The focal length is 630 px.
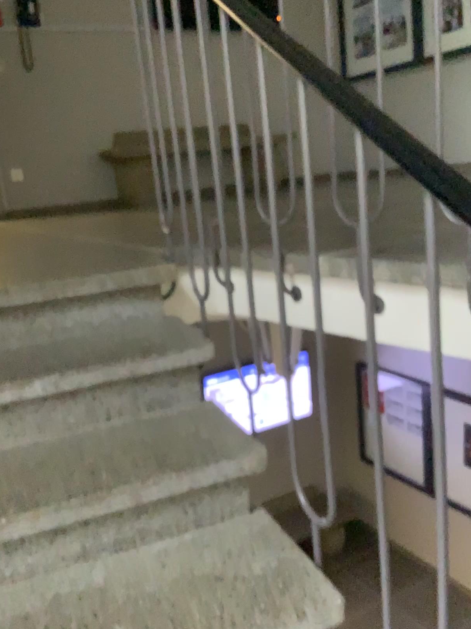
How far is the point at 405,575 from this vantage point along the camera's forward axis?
106 centimetres

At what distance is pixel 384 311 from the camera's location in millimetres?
1417

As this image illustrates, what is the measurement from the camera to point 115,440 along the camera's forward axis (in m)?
1.44

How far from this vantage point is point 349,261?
70.1 inches

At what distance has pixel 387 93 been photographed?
1.35 m

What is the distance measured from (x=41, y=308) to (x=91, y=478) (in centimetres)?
63

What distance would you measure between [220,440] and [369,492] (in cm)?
40

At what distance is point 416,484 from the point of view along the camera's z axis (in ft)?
2.95

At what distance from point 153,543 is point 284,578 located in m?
0.30

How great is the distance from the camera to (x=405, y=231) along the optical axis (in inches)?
84.1

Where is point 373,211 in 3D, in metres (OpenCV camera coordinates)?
(0.46, -0.34, 2.15)

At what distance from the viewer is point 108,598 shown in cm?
113

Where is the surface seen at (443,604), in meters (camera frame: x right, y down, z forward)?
(0.29, 0.40, 0.88)

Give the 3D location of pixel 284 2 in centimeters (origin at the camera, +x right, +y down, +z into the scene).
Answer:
(12, -74, 153)

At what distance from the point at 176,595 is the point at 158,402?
522mm

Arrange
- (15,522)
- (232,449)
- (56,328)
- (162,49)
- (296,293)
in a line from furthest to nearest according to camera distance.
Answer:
(56,328) > (162,49) > (296,293) > (232,449) > (15,522)

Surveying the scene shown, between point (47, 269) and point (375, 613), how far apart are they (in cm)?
138

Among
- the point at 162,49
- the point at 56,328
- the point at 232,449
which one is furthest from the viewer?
the point at 56,328

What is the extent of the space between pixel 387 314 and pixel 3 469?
893 millimetres

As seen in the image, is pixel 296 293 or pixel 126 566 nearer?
pixel 126 566

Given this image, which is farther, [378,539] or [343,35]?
[343,35]

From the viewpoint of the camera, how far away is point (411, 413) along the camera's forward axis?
2.97 feet

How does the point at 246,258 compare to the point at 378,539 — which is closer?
the point at 378,539
